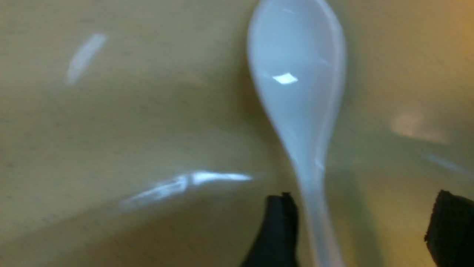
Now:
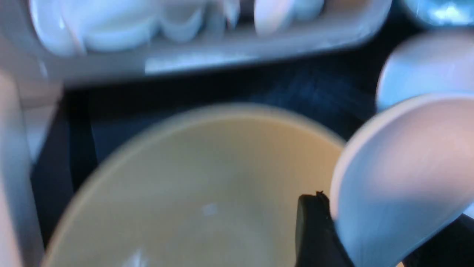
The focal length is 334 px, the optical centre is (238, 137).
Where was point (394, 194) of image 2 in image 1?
moved
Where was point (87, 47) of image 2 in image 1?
out of view
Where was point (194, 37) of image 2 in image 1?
out of view
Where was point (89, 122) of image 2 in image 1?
out of view
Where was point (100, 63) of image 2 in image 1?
out of view
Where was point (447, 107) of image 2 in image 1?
moved
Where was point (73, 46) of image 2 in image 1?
out of view
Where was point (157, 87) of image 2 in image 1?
out of view
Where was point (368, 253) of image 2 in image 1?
moved
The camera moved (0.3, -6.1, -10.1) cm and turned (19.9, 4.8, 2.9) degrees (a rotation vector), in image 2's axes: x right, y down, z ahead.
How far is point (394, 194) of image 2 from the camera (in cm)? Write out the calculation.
Same point in image 1: it moved, so can't triangulate
Estimated depth ≈ 9.1 cm
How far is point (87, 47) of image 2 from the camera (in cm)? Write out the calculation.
Same point in image 1: out of view, so can't triangulate
Estimated depth ≈ 17.3 cm
